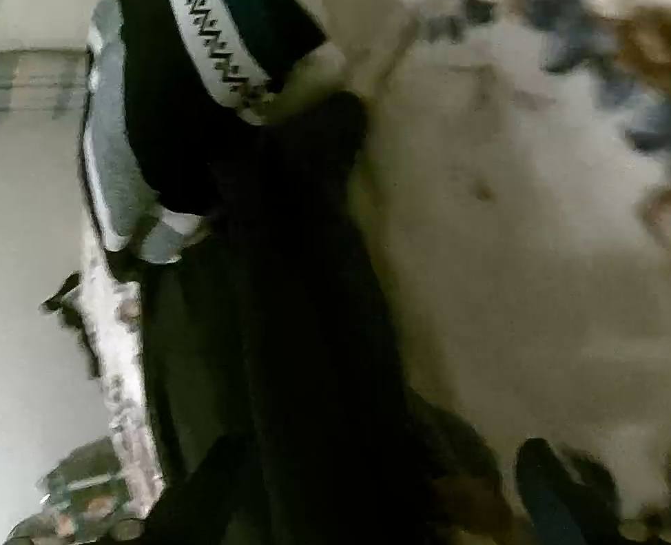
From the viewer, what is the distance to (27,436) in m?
1.283

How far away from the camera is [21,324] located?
53.22 inches

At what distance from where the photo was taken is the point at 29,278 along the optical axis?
1.401 m

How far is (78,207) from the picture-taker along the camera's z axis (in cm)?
155.6

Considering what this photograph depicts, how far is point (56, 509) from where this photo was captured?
1078 mm

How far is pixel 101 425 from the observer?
1.519 metres
